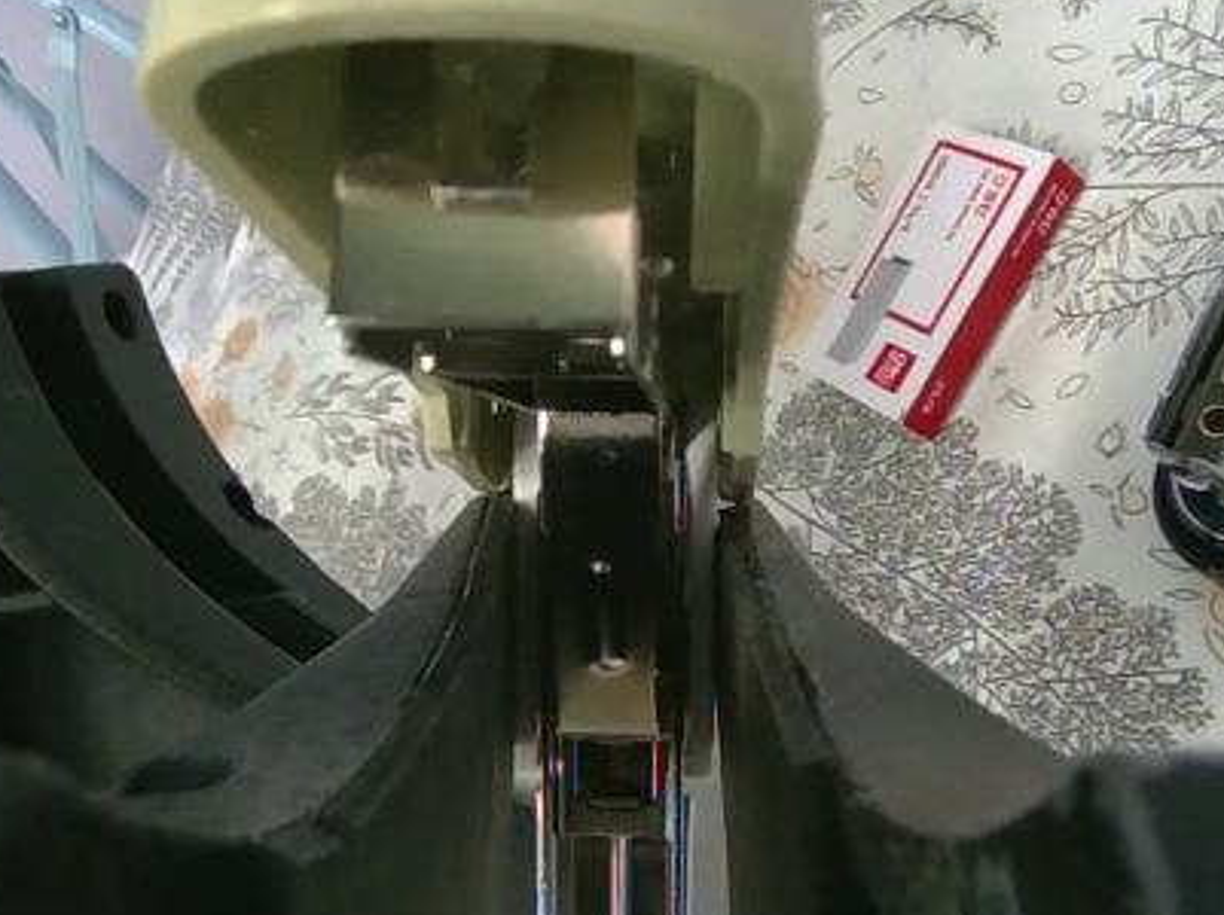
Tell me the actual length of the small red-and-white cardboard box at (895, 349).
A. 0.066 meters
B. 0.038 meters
A.
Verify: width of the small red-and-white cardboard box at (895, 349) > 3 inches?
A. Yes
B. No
B.
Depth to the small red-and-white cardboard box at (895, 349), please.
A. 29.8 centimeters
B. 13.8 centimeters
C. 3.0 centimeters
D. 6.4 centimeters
A.
